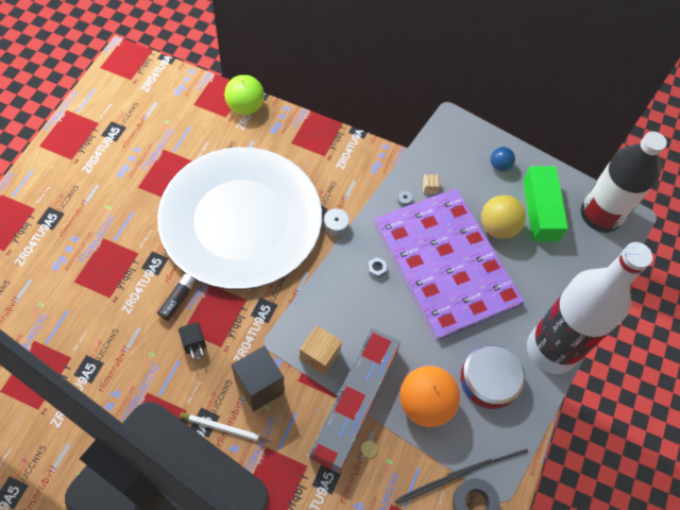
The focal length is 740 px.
Pixel x=411, y=426 appears at a camera distance of 101 cm.
The 3D distance between the plate @ x=239, y=217 and the bottle @ x=624, y=184 comes to 57 cm.
The distance of pixel x=324, y=272 from pixel x=147, y=211 is about 29 cm.
The scene depth at pixel x=147, y=211 is 114 cm.
Straight-line distance, pixel x=630, y=367 to the book @ x=447, y=264: 104 cm.
Straight-line distance, pixel x=504, y=33 to pixel x=411, y=426: 77 cm.
The 3D distance between pixel x=614, y=266 and pixel x=245, y=475 comes to 53 cm.
